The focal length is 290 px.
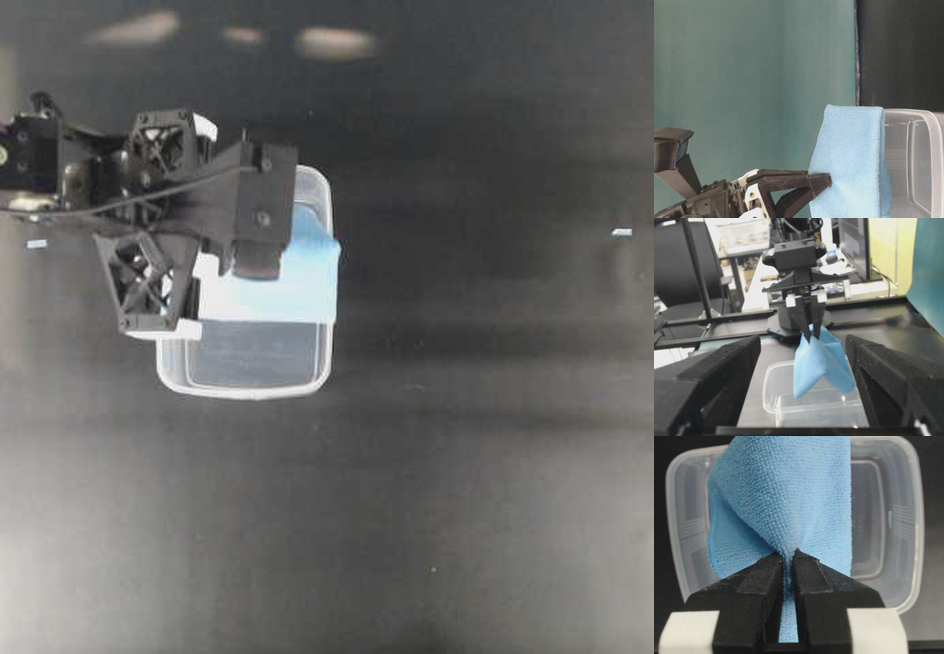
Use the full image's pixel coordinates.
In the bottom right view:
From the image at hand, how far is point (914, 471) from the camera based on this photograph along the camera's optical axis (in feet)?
0.752

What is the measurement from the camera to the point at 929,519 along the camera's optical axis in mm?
293

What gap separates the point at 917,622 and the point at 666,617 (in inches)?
10.64

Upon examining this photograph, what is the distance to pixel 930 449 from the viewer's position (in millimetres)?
283

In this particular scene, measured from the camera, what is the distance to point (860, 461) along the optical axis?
28.2 centimetres

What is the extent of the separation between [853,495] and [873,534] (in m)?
0.044

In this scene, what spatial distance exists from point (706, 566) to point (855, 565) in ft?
0.502

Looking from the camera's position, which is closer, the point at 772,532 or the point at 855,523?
the point at 772,532

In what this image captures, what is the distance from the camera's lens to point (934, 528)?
11.55 inches

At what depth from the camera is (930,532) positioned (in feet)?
0.966

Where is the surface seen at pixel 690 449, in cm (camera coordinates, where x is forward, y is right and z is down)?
(28.1, -10.2, -9.2)

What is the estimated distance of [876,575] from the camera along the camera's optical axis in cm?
29.4

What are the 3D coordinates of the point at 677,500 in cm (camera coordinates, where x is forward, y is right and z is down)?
(25.1, -10.1, -3.7)

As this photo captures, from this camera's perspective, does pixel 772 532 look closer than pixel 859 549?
Yes

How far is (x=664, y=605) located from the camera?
12.20 inches

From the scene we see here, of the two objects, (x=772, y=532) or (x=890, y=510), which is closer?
(x=772, y=532)
